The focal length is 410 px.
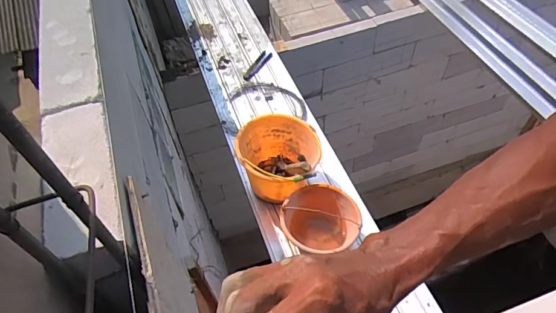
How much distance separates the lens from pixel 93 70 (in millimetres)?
527

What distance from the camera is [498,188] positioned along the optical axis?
354 millimetres

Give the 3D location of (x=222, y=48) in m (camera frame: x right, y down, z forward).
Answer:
(-0.301, -0.581, 2.194)

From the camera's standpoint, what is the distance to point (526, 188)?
13.53 inches

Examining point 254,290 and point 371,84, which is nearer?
point 254,290

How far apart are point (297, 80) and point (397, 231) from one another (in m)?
1.940

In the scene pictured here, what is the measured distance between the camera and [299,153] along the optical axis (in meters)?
1.589

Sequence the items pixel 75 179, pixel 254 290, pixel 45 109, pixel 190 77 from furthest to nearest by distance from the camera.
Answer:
pixel 190 77
pixel 45 109
pixel 75 179
pixel 254 290

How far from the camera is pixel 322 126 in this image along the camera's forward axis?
263.2 cm

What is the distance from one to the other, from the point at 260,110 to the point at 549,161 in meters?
1.559

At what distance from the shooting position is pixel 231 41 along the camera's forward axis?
2.231 m

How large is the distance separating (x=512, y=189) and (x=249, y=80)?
1706mm

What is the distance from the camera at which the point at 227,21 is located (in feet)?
7.905

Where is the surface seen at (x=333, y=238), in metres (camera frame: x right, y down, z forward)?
(0.190, 0.280, 1.381)

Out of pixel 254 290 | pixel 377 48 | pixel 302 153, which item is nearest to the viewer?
pixel 254 290

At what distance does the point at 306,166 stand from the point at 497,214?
3.033 feet

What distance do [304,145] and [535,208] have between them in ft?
4.013

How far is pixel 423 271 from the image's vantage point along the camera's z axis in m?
0.332

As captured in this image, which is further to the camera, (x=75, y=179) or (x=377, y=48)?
(x=377, y=48)

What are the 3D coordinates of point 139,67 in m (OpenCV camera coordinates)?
(-0.400, -0.255, 1.175)

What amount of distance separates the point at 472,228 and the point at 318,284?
0.148 m

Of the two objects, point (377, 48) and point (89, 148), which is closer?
point (89, 148)

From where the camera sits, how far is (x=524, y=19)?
7.845 feet
